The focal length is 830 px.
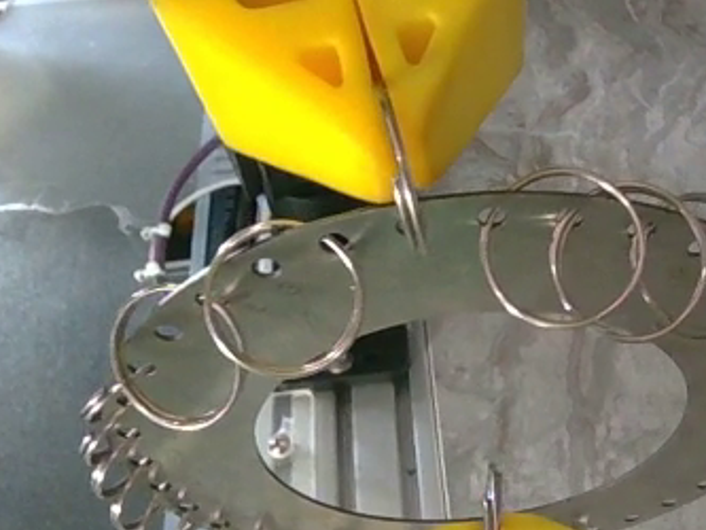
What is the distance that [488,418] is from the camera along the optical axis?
1.321 feet

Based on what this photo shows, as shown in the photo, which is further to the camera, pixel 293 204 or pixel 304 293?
pixel 293 204

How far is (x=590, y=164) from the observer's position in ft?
1.605

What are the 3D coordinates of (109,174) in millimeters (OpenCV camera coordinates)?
(-149, -56, 541)

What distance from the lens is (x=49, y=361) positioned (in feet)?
1.520

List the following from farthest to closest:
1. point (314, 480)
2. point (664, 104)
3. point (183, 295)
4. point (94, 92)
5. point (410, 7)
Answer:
1. point (94, 92)
2. point (664, 104)
3. point (314, 480)
4. point (183, 295)
5. point (410, 7)

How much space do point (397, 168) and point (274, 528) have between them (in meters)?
0.095

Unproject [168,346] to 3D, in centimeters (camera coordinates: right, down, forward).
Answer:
(-2.8, 1.2, 13.3)

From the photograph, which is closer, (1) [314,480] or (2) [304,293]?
(2) [304,293]

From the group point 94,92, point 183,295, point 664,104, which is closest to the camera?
point 183,295

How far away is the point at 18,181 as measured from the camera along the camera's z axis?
0.548 m

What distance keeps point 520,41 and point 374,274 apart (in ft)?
0.134

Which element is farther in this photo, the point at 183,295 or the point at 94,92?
the point at 94,92

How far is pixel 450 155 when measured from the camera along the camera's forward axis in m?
0.115

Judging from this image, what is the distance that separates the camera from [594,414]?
39.5 cm

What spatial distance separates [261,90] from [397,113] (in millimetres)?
18

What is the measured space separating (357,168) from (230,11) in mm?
25

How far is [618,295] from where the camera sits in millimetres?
121

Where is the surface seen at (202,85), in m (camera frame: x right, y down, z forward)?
(-0.020, -0.025, 0.117)

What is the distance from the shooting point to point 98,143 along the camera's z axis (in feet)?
1.836

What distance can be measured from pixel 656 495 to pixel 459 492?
0.228m

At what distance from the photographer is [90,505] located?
41.2 cm

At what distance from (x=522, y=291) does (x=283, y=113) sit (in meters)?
0.043
